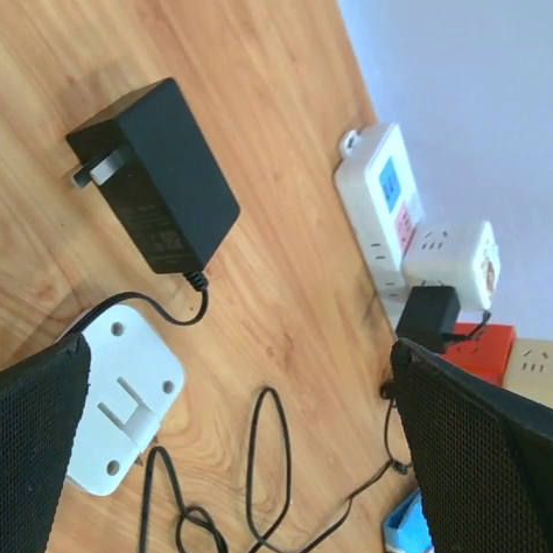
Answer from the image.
Question: Would a rightward sideways sweep of the gripper, in the camera's view, be the direction that could clip the white power strip?
Answer: Yes.

Question: At a constant speed, which of the black power adapter or the white power strip would the camera reach sooner if heading straight for it?
Answer: The black power adapter.

Question: With the camera turned upside down around its lens axis, which side of the white plug would the white power strip be on, left or right?
Answer: Left.

